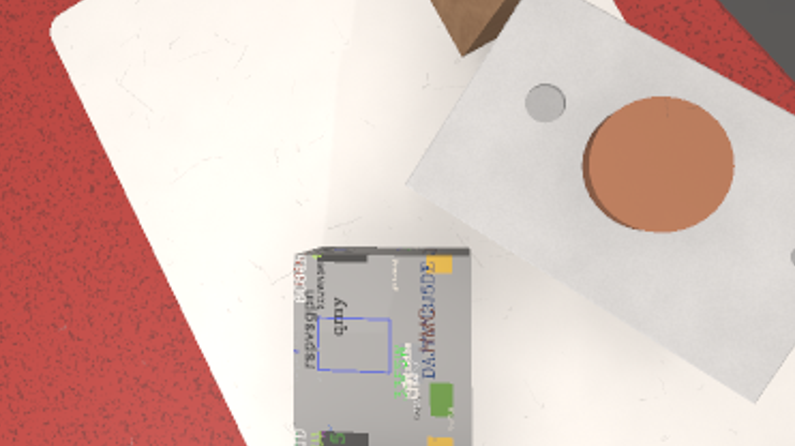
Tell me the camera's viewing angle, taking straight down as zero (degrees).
5°
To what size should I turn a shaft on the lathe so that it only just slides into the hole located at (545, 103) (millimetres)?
12mm
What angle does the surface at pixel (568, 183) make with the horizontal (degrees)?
0°
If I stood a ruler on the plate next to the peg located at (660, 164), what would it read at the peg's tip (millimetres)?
12mm
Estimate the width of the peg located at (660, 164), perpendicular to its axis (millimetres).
37mm
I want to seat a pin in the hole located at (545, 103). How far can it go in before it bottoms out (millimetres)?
4mm
